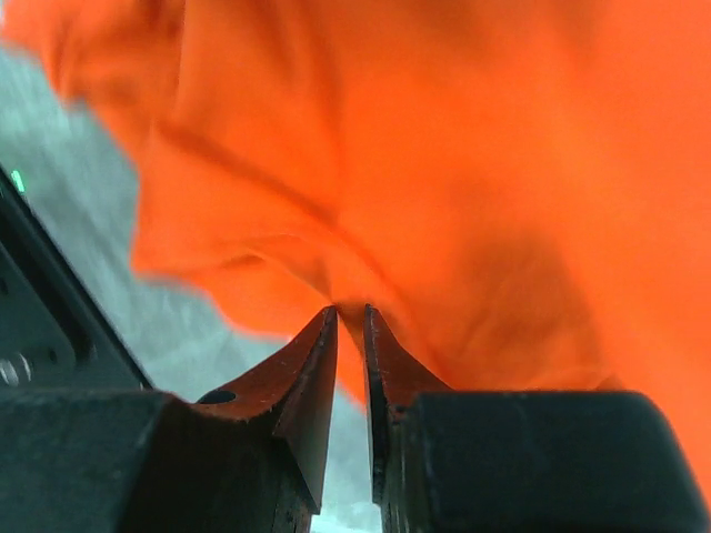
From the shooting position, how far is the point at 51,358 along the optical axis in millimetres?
215

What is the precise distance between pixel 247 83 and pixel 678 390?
0.163m

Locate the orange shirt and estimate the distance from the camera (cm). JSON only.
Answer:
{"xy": [444, 167], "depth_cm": 13.8}

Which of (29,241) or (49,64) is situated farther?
(29,241)

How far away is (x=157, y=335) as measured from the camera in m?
0.205

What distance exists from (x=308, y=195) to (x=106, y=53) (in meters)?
0.084

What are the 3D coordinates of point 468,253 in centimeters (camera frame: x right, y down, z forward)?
(3.3, -0.3, 14.1)

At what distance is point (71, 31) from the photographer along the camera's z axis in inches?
5.72

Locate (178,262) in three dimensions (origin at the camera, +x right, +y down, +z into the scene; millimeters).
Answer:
(-63, -1, 147)

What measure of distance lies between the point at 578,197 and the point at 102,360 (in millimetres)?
224

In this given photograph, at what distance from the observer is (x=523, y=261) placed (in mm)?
135

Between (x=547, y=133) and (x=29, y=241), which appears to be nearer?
(x=547, y=133)

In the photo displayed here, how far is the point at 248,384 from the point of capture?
0.272 ft

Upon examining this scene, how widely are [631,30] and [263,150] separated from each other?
11.2 cm

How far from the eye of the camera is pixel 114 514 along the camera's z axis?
0.095ft

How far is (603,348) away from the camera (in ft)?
0.429

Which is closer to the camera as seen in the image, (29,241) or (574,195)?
(574,195)

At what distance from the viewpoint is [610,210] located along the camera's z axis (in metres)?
0.127
